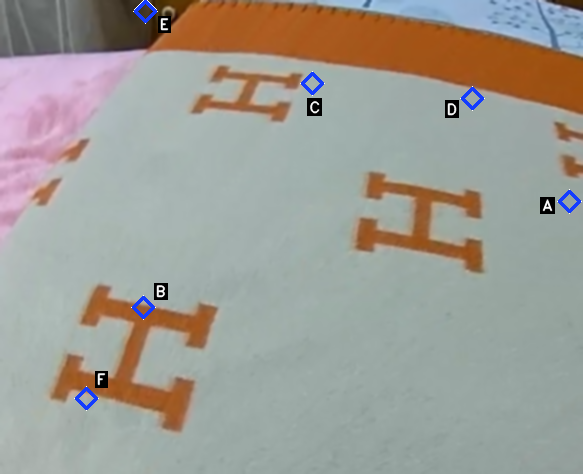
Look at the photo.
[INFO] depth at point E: 1212 millimeters
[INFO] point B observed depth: 178 millimeters
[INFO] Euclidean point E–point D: 1148 millimeters
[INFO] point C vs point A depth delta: 61 millimeters
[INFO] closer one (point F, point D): point F
